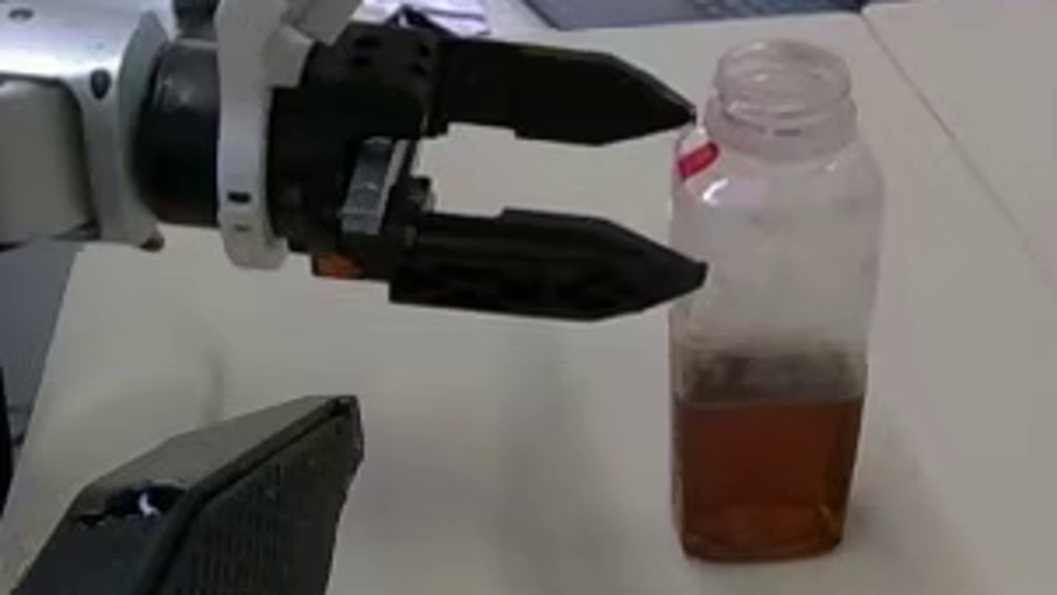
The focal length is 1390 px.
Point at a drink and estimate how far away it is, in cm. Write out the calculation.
Position in the image: (764, 467)
Opposite edges: (677, 480), (852, 476)
Span in pixels = √((852 − 677)² + (480 − 476)²) = 175 px
True span ≈ 5.1 cm
Depth = focal length × true span ÷ span in pixels = 1390 × 5.1 ÷ 175 = 40.5 cm
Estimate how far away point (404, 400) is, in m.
0.47
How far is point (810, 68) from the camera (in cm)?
34.9
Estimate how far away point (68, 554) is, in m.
0.07
